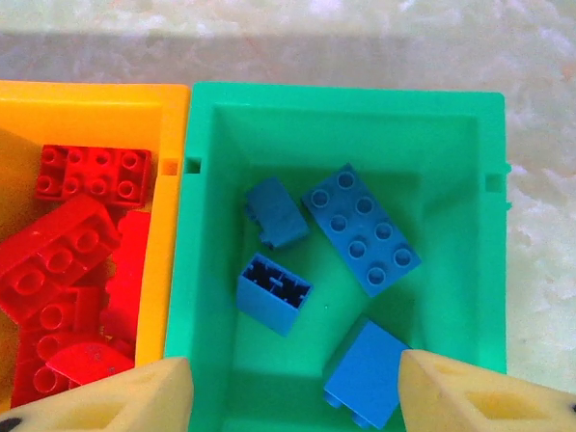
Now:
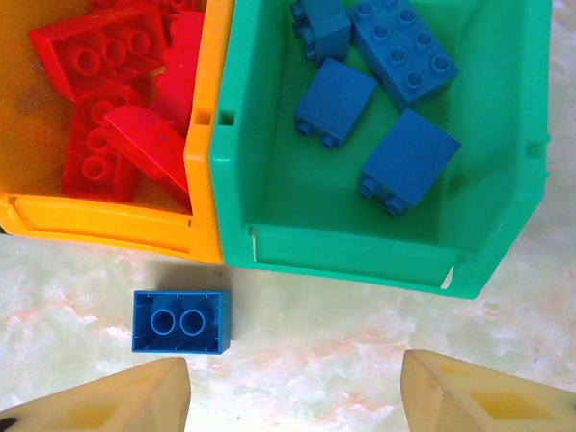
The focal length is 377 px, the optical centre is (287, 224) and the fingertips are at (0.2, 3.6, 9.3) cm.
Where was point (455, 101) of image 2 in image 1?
[421, 284]
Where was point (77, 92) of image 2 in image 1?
[21, 313]
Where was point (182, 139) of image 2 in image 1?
[132, 364]
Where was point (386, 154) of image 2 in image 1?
[347, 374]
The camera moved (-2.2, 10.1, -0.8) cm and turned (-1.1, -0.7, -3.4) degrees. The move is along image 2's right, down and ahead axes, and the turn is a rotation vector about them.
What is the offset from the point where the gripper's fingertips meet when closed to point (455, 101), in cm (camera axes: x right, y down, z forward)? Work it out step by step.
In image 1: (421, 284)
Lens distortion: small
Corrected for the turn = (421, 284) rotated by (1.1, 0.7, 3.4) degrees = (422, 285)
Disparity in y = 285 − 101 = 184 px
Pixels from centre = 285 − 224 = 61 px
Depth = (focal length × move down − pixels from centre × move ahead) / disparity = (377 × 10.1 − 61 × (-0.8)) / 184 = (3807.7 − (-48.8)) / 184 = 3856.5 / 184 = 21.0 cm
Right of the camera = (x − centre x) × depth / focal length = (455 − 287) × 21.0 / 377 = 9.4 cm
Down from the camera = (y − centre y) × depth / focal length = (101 − 224) × 21.0 / 377 = -6.9 cm
Offset = (right, down, depth) − fingertips = (9.4, -6.9, 21.0) − (0.2, 3.6, 9.3) = (9.2, -10.5, 11.7) cm
If I closed now, would that point be between the fingertips? no
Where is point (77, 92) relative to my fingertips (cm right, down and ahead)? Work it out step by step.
In image 1: (21, 313)
Lens distortion: small
Corrected for the turn = (21, 313) rotated by (1.1, 0.7, 3.4) degrees = (24, 289)
Disparity in y = 289 − 92 = 197 px
Pixels from centre = 289 − 224 = 65 px
Depth = (focal length × move down − pixels from centre × move ahead) / disparity = (377 × 10.1 − 65 × (-0.8)) / 197 = (3807.7 − (-52)) / 197 = 3859.7 / 197 = 19.6 cm
Right of the camera ≈ -11.0 cm
Down from the camera ≈ -7.0 cm
Offset = (right, down, depth) − fingertips = (-11.0, -7.0, 19.6) − (0.2, 3.6, 9.3) = (-11.2, -10.6, 10.3) cm
If I closed now, would that point be between the fingertips? no
